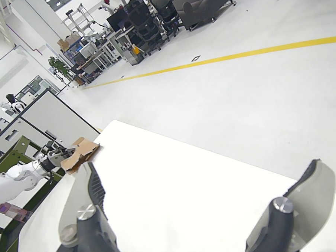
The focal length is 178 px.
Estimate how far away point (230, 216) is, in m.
0.26
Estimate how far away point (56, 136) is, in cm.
146.9
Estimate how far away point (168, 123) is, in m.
1.73
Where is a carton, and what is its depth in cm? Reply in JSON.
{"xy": [79, 153], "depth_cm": 68.1}
